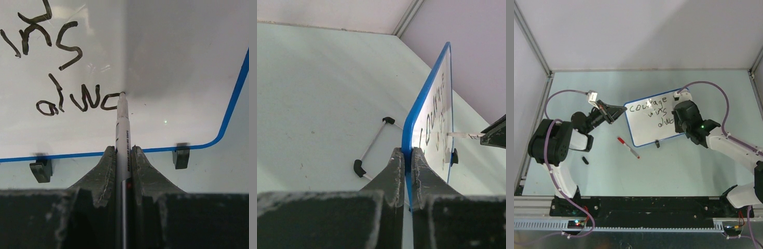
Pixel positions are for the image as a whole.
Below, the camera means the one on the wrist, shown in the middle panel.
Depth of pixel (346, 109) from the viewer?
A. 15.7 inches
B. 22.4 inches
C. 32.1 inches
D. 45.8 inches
A.
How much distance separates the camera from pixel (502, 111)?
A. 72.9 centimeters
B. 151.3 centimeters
A.
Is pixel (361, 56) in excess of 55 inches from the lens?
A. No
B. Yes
A.
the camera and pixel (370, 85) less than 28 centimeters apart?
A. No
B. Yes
A.
